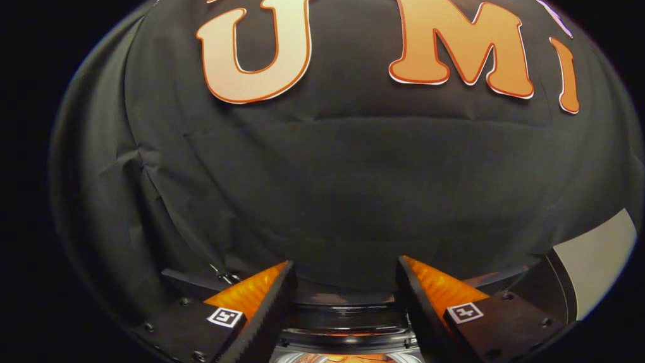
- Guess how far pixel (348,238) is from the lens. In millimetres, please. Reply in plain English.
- About 551 millimeters from the camera.
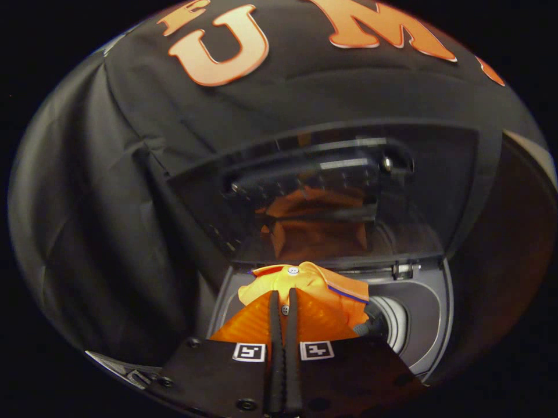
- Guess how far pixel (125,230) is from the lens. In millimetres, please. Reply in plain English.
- About 462 millimeters from the camera.
